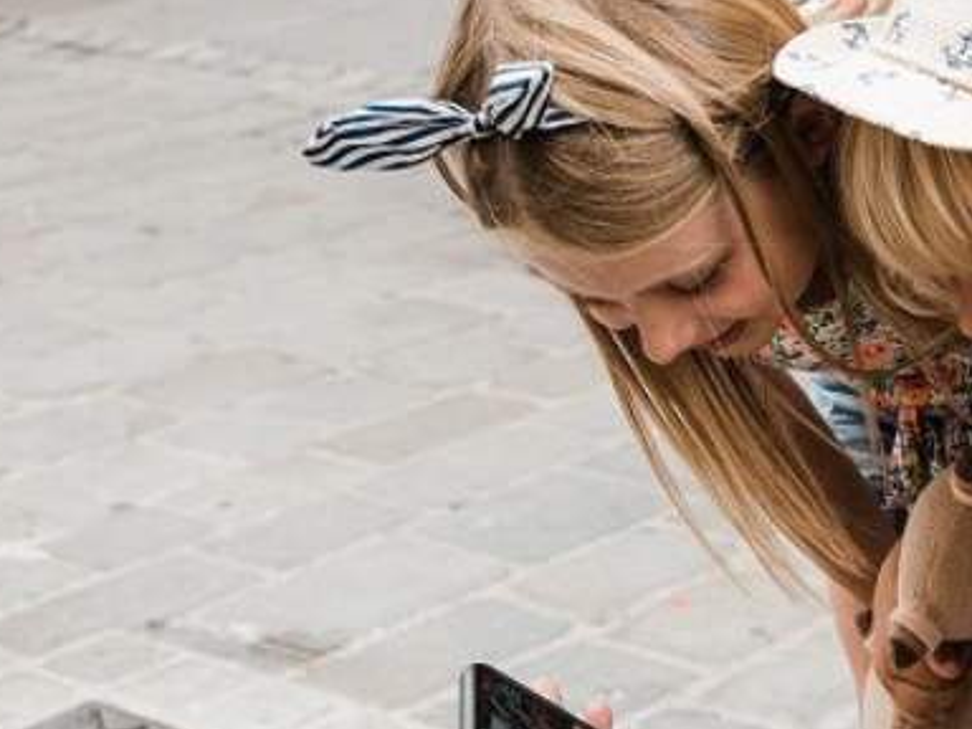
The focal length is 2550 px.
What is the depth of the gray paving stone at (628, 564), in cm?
428.5
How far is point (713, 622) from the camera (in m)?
4.082
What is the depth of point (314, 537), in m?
4.578
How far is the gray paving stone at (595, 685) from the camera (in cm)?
389.8
